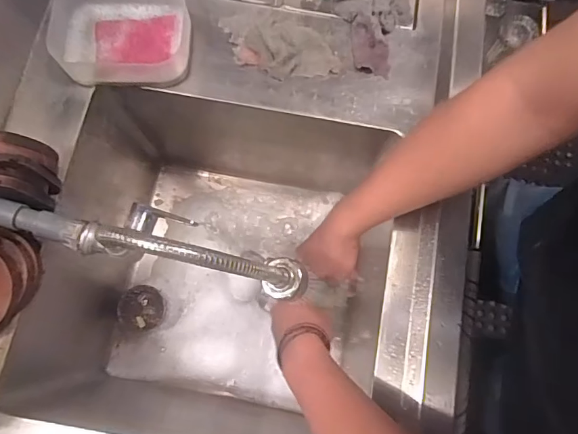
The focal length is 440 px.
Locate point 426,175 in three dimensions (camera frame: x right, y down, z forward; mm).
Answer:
(131, -39, 417)

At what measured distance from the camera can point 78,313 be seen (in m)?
0.741

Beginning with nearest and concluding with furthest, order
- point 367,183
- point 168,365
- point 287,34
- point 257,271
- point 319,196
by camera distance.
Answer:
point 257,271 → point 367,183 → point 287,34 → point 168,365 → point 319,196

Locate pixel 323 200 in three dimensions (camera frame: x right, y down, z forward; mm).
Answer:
(67, -31, 839)

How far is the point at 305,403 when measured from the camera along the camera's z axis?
0.433 m

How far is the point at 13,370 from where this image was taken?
66.2 cm

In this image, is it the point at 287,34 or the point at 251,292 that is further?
the point at 251,292

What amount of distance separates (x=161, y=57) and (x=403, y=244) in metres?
0.377

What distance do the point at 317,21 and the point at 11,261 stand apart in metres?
0.470

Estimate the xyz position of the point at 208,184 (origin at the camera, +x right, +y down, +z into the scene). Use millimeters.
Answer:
(-155, -63, 846)

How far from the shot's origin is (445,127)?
389 mm

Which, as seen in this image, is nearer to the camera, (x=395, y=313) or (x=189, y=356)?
(x=395, y=313)

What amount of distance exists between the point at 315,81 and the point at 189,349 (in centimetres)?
49.6

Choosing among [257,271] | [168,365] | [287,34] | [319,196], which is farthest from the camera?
[319,196]

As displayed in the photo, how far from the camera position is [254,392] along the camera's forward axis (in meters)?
0.753

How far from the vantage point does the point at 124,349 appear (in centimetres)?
76.4

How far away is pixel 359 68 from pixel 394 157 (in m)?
0.185

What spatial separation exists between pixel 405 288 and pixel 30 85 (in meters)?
0.525

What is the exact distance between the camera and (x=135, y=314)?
760mm

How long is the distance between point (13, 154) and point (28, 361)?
39.2 centimetres

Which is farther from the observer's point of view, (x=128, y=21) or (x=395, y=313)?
(x=128, y=21)

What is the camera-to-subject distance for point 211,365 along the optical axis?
0.759m

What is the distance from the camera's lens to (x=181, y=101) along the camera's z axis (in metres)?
0.571
